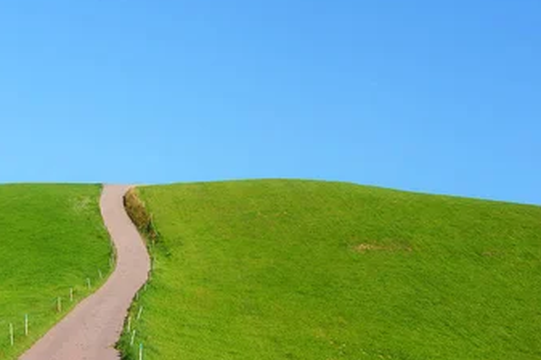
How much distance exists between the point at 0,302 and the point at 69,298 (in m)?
4.35

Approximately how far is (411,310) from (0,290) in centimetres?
2958

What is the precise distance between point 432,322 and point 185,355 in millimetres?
20935

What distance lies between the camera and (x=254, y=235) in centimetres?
7093

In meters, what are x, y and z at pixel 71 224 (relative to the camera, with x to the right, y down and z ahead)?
(-20.52, 4.61, 77.26)

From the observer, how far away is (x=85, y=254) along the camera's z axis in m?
65.5

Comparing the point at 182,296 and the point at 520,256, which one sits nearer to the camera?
the point at 182,296

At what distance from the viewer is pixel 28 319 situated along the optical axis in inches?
1623

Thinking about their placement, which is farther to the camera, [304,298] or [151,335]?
[304,298]

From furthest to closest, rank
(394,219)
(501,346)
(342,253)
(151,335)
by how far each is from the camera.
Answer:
(394,219)
(342,253)
(501,346)
(151,335)

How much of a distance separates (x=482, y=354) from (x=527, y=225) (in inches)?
1467

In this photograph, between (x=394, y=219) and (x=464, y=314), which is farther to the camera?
(x=394, y=219)

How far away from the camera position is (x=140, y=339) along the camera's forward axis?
112 ft

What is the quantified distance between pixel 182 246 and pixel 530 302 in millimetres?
29348

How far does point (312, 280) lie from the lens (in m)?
57.2

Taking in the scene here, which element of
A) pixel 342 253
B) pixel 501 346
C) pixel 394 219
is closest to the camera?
pixel 501 346

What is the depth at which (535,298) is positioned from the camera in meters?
56.8

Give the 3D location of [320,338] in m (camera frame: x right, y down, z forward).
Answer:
(2.95, 9.39, 43.64)

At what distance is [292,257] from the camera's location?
63.4 meters

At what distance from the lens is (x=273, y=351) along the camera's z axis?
131 feet

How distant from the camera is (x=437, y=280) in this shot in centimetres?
5934

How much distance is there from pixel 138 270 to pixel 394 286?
66.3ft

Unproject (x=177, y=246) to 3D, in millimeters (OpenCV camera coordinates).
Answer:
(-8185, 5903, 65554)
